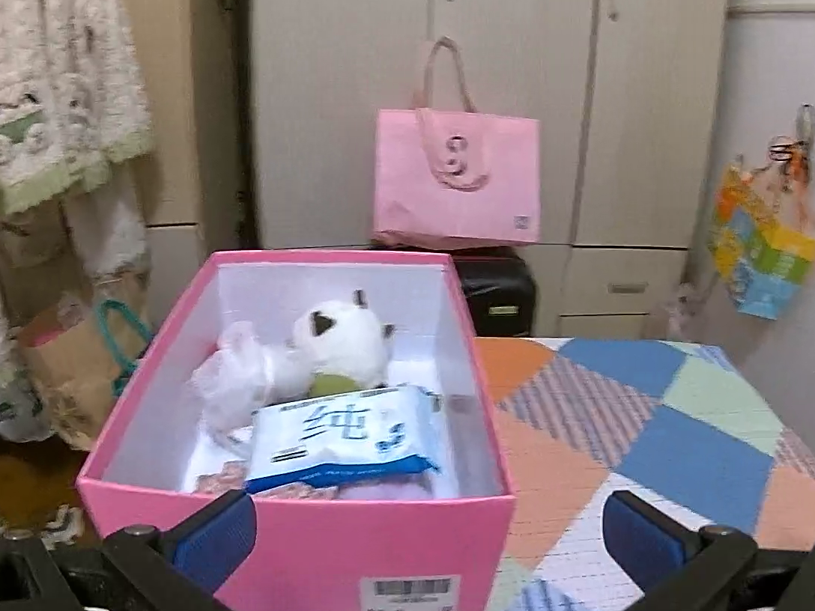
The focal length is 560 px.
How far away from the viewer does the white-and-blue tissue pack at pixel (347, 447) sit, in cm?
approx. 33.0 centimetres
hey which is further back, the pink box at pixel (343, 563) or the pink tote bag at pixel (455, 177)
the pink tote bag
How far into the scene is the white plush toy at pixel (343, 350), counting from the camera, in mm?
approx. 439 millimetres
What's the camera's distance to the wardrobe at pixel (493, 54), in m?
approx. 0.994 metres
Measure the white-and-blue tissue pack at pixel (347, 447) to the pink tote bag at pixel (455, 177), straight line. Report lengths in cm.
approx. 79.9 centimetres
